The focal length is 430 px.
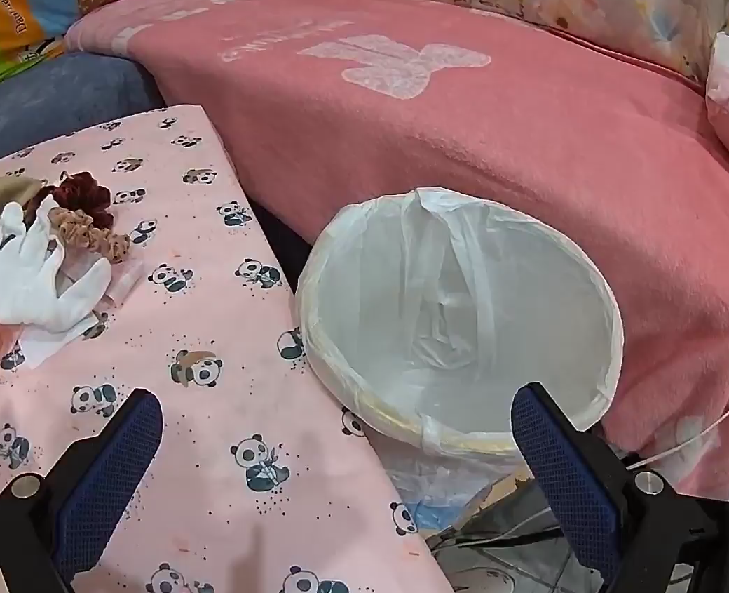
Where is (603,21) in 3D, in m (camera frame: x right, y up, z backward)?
(0.539, 0.590, -0.706)

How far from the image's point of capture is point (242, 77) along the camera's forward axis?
534 millimetres

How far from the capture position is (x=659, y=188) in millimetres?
392

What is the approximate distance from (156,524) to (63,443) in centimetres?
8.5

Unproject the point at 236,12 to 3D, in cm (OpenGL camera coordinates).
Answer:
(-25.8, 58.6, -73.4)

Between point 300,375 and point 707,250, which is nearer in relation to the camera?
point 300,375

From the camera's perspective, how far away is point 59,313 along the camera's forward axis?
10.07 inches

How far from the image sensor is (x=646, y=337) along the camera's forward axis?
1.240 feet

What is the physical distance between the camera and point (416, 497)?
0.273 metres

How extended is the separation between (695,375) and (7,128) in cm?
106.6

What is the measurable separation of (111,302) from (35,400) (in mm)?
98

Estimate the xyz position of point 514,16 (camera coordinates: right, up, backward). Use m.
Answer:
(0.373, 0.666, -0.847)

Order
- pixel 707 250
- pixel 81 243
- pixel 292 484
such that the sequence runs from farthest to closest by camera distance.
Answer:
pixel 707 250
pixel 81 243
pixel 292 484

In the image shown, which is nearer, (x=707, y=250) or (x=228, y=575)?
(x=228, y=575)

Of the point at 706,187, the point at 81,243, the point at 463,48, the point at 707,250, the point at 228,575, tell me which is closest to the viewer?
the point at 228,575

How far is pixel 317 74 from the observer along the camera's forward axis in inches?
19.55

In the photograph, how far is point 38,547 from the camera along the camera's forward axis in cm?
4.8

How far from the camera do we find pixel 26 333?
0.258 metres

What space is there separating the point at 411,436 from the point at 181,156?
0.381 m

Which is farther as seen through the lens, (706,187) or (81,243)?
(706,187)

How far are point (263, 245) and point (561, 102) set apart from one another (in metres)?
0.442

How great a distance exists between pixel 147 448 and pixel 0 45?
1.154 meters

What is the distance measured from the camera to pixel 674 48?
63.8 centimetres
